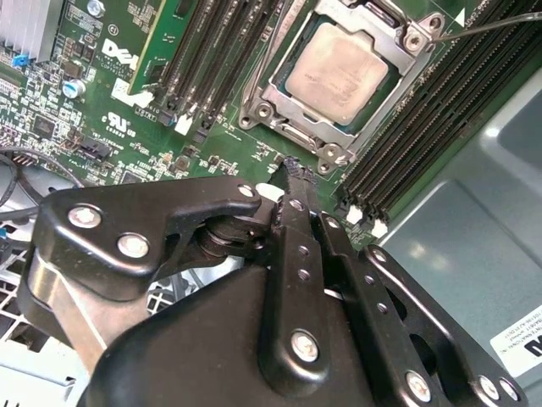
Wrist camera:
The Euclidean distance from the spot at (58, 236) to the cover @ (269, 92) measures 0.139 meters.
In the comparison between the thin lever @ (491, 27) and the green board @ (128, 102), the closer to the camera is the thin lever.
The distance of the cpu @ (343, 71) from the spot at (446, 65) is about 0.056 meters.
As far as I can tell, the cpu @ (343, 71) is 0.172 meters from the camera.
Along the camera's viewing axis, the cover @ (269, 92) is 0.180 meters out.
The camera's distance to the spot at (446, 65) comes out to 0.176 meters.
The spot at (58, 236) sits 0.063 meters from the camera.
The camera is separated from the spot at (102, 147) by 0.199 meters.
